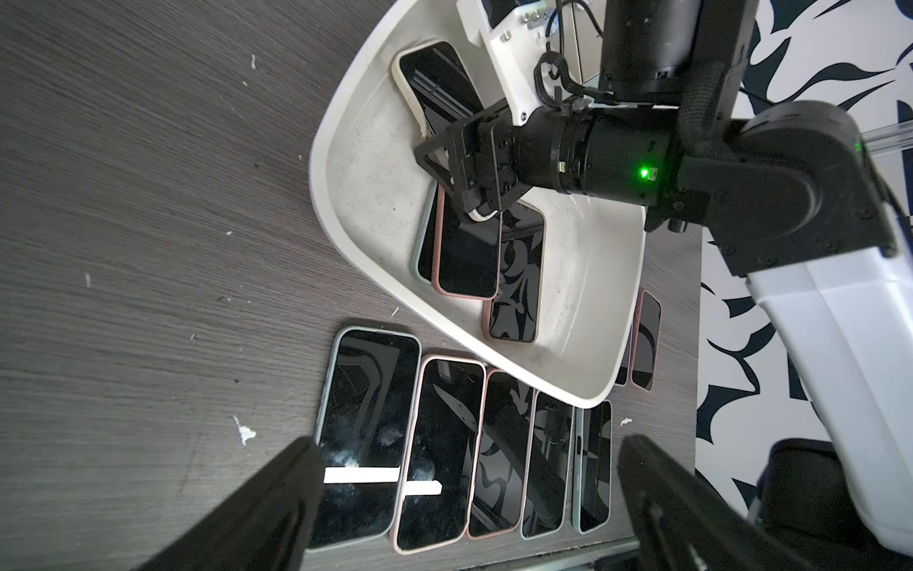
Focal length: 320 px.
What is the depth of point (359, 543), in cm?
24.9
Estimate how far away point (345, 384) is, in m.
0.25
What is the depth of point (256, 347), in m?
0.22
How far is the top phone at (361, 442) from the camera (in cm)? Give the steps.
Physical size ≈ 7.5 cm
Edge pixels: (315, 435), (405, 449)
Apparent size = √((405 − 315)² + (449 − 435)²) = 91 px
Depth = focal length × physical size / apparent size = 320 × 7.5 / 91 = 26.4 cm
